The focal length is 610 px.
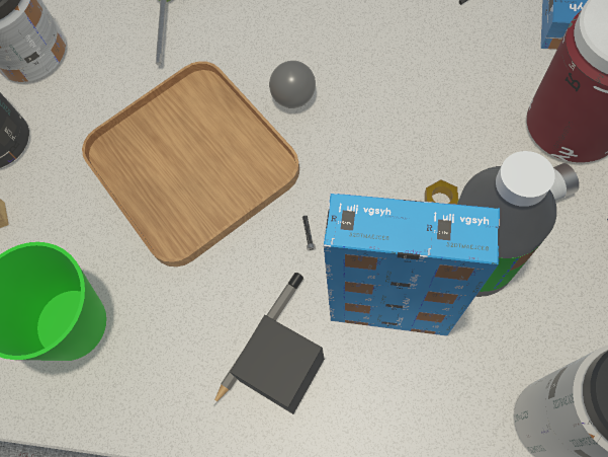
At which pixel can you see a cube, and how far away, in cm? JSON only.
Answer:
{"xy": [278, 364], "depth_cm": 44.1}

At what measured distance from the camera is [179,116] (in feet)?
1.906

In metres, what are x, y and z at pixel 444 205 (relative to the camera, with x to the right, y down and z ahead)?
(0.077, -0.013, 0.342)

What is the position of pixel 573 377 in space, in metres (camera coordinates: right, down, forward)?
(0.148, 0.082, 0.351)

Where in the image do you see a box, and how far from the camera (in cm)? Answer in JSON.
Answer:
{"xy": [407, 260], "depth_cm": 34.2}

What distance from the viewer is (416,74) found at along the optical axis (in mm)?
584

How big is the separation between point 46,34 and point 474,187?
0.432 meters

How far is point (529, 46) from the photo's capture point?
58.7 centimetres

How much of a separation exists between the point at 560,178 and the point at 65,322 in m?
0.426

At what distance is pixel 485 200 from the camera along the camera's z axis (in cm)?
39.3

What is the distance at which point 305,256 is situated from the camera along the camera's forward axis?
523mm

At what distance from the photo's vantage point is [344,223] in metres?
0.342

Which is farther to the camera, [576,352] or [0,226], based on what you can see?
[0,226]

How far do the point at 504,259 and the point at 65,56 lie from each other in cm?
47.6

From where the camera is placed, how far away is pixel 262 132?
1.863 ft

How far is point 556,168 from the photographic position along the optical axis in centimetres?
51.3

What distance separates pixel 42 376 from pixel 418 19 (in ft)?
1.563
